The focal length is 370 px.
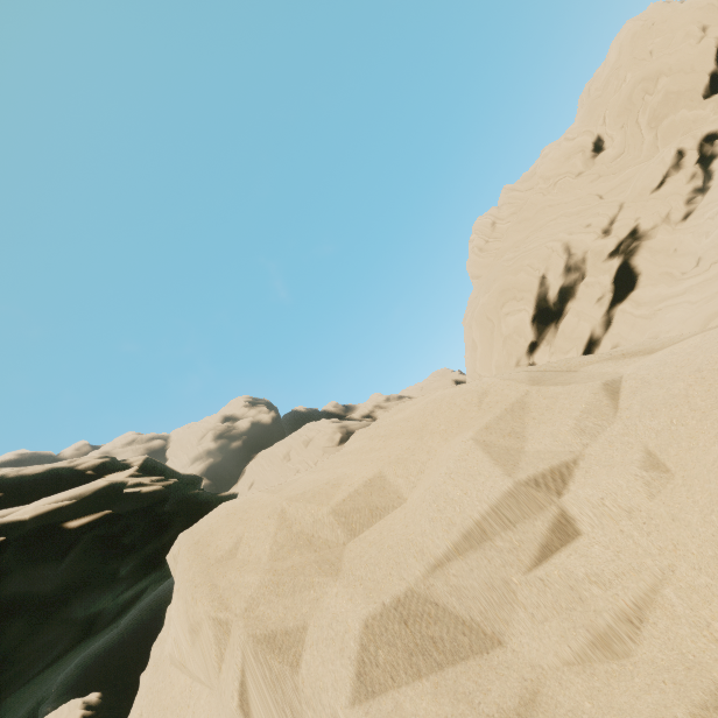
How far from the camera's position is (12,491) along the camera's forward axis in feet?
49.5

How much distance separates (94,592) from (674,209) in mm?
42000

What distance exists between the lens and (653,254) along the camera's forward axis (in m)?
29.7

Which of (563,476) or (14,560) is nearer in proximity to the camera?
(563,476)

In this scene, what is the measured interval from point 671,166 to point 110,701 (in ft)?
221

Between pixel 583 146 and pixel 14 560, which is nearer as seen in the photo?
pixel 14 560

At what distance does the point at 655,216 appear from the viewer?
2992 cm

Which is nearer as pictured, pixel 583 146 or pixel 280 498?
pixel 280 498

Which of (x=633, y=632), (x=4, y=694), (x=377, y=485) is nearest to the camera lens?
(x=633, y=632)

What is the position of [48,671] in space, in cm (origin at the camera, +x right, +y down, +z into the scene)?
(-882, 890, 1076)

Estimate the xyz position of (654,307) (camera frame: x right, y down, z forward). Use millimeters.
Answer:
(22790, -3973, 28433)

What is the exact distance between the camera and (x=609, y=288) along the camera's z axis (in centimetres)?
3039

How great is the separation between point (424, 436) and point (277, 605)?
3.92 ft

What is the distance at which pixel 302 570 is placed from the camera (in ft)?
5.99

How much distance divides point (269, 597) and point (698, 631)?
160cm

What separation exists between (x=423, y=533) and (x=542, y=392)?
102 cm

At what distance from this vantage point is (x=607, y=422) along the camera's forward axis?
163 centimetres

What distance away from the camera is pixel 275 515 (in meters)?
2.22

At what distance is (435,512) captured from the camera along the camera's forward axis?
164cm

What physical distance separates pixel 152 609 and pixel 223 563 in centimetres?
5848

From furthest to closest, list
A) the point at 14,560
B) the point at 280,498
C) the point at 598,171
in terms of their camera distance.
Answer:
the point at 598,171 > the point at 14,560 > the point at 280,498

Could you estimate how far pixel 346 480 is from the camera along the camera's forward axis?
228 cm

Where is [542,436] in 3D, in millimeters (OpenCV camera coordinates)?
(855, 362, 1726)
